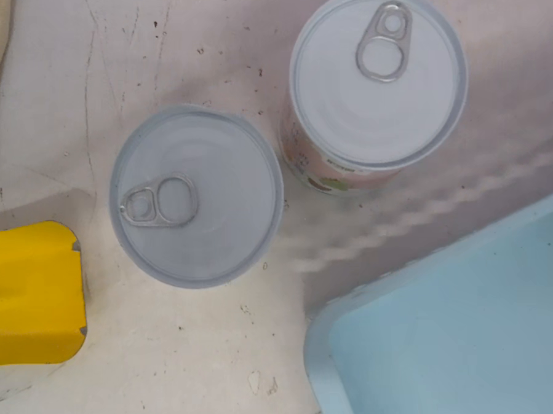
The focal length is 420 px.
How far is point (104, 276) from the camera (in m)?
0.24
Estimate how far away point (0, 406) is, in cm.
23.7
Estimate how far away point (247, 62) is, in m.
0.24
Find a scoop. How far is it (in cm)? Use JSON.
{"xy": [9, 301], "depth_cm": 23.3}
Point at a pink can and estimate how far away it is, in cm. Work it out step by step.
Position in the image: (378, 63)
Edges: (290, 77), (462, 108)
Size in pixels = sqrt((462 - 290)^2 + (108 - 77)^2) = 175 px
True size ≈ 7.4 cm
Depth = focal length * true size / size in pixels = 420 * 7.4 / 175 = 17.8 cm
